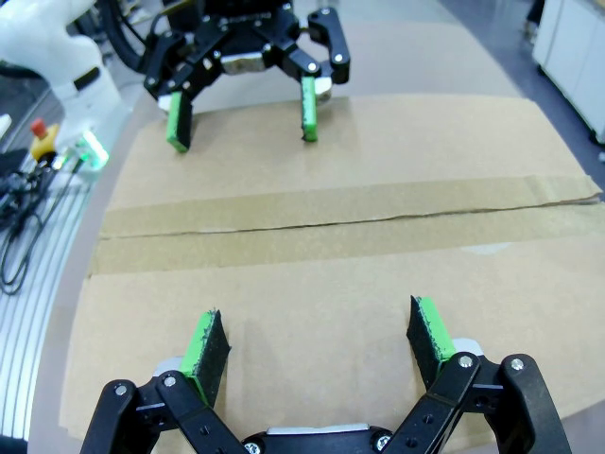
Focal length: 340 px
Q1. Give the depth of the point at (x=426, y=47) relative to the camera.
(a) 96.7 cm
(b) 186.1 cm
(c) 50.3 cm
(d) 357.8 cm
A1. (c)

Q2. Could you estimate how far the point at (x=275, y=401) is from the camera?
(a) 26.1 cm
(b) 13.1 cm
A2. (b)

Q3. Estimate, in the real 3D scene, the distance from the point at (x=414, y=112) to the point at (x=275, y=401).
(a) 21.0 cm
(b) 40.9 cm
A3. (a)

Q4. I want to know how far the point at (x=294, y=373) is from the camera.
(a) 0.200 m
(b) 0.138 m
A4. (b)

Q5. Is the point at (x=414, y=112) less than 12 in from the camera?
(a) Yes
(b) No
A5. (a)

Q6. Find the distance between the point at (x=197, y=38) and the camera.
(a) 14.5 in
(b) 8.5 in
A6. (b)

